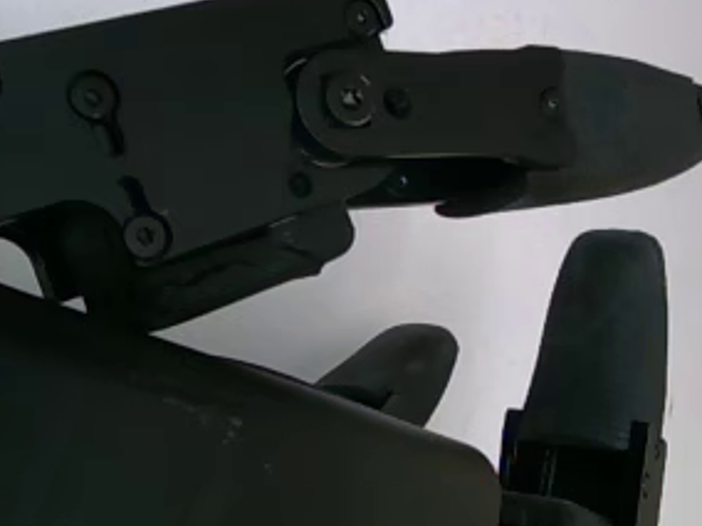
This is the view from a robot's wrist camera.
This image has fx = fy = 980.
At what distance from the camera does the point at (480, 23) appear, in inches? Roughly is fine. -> 13 inches
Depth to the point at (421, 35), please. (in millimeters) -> 304 millimeters
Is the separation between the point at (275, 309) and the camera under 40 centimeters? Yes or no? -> yes
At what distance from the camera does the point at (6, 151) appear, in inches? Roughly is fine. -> 3 inches
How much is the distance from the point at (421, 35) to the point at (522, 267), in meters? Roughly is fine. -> 0.09 meters
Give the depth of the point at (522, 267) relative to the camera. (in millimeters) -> 343 millimeters
